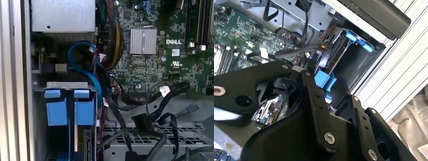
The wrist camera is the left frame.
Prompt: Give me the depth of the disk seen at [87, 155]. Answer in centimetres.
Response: About 22.1 cm.

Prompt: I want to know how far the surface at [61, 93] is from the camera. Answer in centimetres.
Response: Estimated at 21.3 cm.

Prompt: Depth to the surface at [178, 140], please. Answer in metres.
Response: 0.283 m or so.

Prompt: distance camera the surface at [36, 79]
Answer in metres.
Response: Its depth is about 0.208 m.

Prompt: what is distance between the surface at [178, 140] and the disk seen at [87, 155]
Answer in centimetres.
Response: They're about 14.0 cm apart.

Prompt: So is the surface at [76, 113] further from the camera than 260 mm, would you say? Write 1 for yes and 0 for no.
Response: 0

